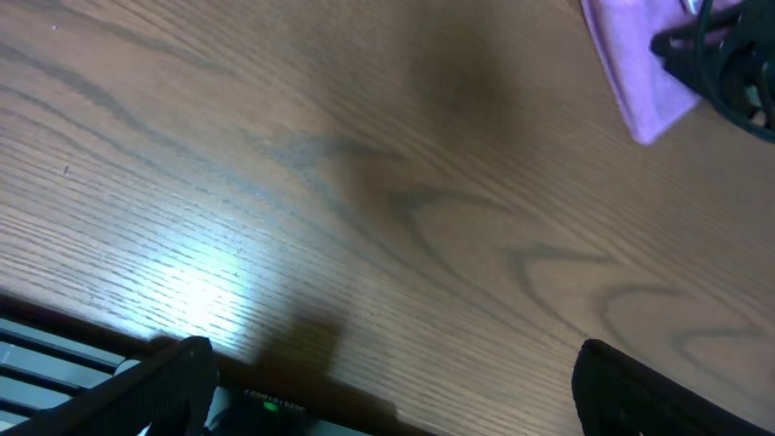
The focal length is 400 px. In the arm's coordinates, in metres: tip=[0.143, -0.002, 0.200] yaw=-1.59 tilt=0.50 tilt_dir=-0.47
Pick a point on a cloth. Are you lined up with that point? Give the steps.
Cloth: pixel (625, 22)
Where the gripper would land: (324, 260)
Gap right in the image ≈ 0.264 m
Gap up in the image ≈ 0.210 m
Image right, in the arm's axes = (cos(yaw), sin(yaw)) = (cos(-1.59), sin(-1.59)) = (-0.019, -1.000)
Image up, in the arm's axes = (-sin(yaw), cos(yaw)) = (1.000, -0.019)
Move = gap right × image right + gap up × image up = 0.264 × (-0.019, -1.000) + 0.210 × (1.000, -0.019) = (0.205, -0.268) m
New position = tip + move = (0.143, -0.002) + (0.205, -0.268) = (0.348, -0.270) m
Distance to move = √(0.205² + (-0.268)²) = 0.337 m
Lined up (within 0.02 m)? 0.337 ≥ 0.02, so no
